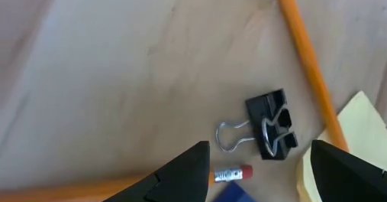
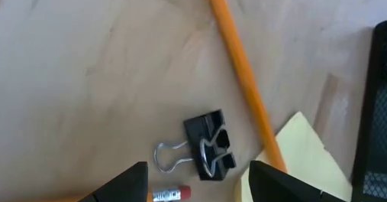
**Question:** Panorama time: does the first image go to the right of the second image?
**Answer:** no

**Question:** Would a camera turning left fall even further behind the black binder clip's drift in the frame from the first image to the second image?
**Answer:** no

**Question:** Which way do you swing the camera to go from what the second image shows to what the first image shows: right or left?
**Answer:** left

